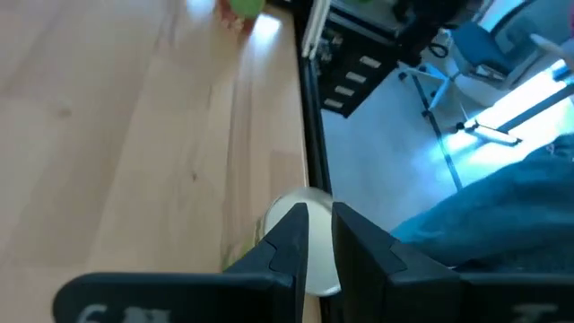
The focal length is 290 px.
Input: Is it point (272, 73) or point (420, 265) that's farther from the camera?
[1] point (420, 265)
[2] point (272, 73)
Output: 2
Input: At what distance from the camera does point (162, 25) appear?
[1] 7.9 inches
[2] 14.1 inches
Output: 2
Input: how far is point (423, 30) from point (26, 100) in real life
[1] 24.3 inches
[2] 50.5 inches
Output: 1
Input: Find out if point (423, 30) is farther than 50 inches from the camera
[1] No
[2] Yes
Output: 1
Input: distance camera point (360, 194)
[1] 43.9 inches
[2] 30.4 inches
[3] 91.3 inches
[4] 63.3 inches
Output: 4
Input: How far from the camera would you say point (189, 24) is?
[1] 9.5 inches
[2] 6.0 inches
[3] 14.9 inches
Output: 3
